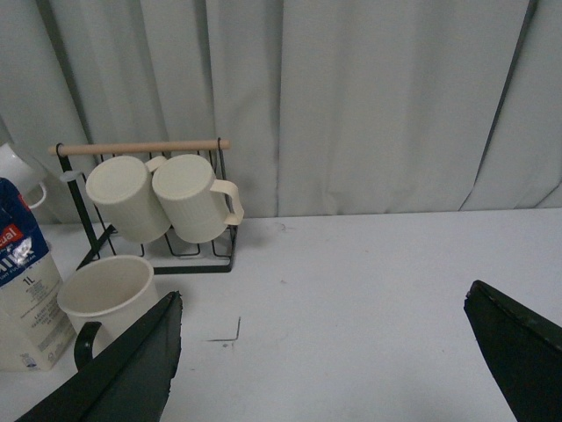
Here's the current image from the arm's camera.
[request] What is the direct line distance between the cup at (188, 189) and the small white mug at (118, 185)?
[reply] approx. 8.6 cm
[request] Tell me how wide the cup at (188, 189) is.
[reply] approx. 8.3 cm
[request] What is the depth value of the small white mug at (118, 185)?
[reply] approx. 41.5 cm
